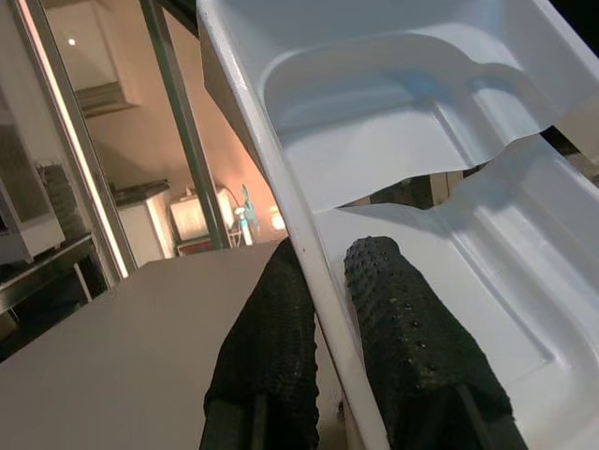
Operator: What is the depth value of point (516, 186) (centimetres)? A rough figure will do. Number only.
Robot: 15
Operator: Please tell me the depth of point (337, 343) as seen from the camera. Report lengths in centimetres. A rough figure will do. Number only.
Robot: 7
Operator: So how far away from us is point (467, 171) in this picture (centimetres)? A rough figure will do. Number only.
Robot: 16
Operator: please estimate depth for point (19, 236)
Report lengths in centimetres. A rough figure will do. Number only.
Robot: 99
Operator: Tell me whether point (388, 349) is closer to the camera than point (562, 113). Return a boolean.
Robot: true
